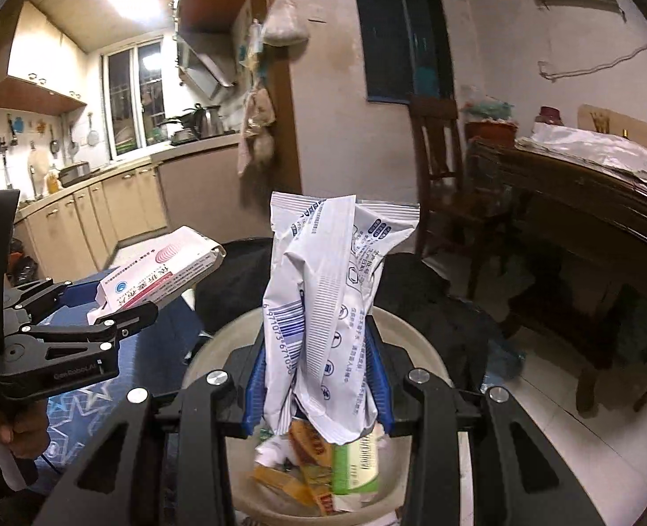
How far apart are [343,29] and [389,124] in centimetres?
50.4

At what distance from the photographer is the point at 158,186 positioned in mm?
1039

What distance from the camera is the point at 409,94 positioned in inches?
44.92

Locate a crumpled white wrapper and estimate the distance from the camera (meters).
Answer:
(330, 305), 0.100 meters

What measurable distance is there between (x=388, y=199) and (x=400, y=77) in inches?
26.11

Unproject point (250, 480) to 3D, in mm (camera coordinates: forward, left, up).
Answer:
(263, 94, -287)

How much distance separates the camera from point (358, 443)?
0.258 metres

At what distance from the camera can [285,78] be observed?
84.0 centimetres

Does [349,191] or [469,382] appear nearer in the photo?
[469,382]

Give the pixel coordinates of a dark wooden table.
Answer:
[583, 203]

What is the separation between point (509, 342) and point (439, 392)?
1075mm

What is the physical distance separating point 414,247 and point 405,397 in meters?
1.495

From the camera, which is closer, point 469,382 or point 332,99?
point 469,382

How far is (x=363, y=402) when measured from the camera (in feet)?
0.305

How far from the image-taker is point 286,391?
9.7 cm

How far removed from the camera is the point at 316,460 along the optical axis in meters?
0.263

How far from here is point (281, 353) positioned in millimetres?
98

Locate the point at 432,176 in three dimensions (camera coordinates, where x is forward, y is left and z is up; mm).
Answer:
(1270, -560, 442)

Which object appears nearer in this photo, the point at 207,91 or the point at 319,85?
the point at 319,85
